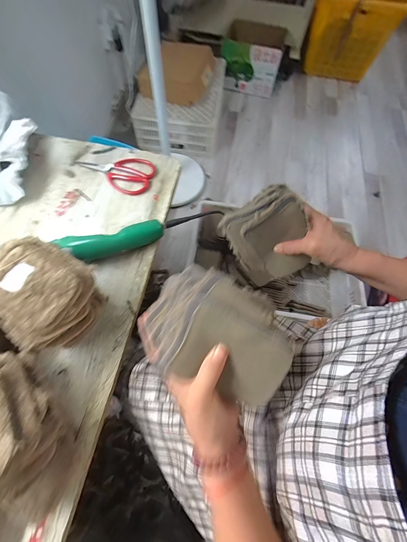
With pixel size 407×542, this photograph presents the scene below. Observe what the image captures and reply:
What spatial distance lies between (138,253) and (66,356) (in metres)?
0.21

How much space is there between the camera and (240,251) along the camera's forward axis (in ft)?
1.32

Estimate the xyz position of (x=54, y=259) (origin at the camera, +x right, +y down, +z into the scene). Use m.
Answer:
(-0.203, -0.016, 0.325)

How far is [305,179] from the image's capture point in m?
1.26

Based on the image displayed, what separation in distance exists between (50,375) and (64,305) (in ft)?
0.49

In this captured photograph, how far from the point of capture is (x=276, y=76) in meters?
1.40

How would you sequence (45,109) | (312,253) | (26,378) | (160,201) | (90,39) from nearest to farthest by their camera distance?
(26,378)
(312,253)
(160,201)
(90,39)
(45,109)

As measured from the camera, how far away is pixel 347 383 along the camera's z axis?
0.708 ft

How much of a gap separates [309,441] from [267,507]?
0.593 ft

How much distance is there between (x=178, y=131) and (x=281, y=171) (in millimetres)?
587

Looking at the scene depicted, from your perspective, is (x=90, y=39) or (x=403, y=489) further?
(x=90, y=39)

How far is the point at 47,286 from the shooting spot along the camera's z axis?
308 millimetres

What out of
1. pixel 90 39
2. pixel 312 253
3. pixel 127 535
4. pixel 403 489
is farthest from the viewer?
pixel 90 39

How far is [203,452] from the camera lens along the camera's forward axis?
24.3 centimetres

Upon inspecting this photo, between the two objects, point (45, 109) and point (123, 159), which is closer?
point (123, 159)

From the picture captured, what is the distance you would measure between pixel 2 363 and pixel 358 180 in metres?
1.51

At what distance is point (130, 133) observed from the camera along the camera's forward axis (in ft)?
4.84

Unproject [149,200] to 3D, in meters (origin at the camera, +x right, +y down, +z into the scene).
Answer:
(-0.117, -0.153, 0.517)

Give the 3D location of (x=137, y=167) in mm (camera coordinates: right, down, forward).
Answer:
(-153, -240, 557)

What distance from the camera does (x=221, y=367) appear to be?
9.44 inches

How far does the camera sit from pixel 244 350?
243 millimetres

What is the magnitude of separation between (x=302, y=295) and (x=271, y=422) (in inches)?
29.89

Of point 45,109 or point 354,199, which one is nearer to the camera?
point 354,199
